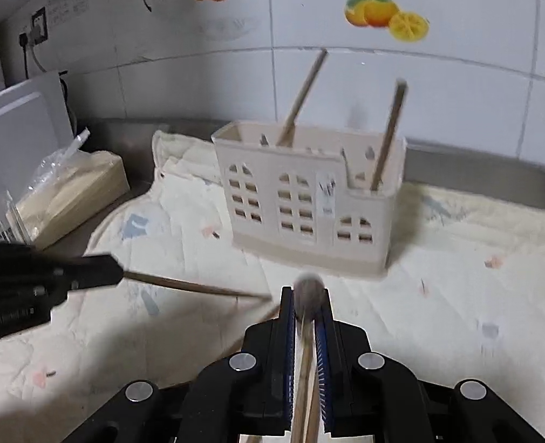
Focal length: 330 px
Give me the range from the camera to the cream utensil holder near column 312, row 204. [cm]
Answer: I'd say 32.3 cm.
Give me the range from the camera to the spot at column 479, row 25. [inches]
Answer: Roughly 10.5 in from the viewpoint.
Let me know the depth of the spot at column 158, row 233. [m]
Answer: Looks like 0.444 m.
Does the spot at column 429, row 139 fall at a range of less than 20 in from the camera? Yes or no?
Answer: yes
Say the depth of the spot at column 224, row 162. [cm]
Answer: I'd say 34.7 cm.
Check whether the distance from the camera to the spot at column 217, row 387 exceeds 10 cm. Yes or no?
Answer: no
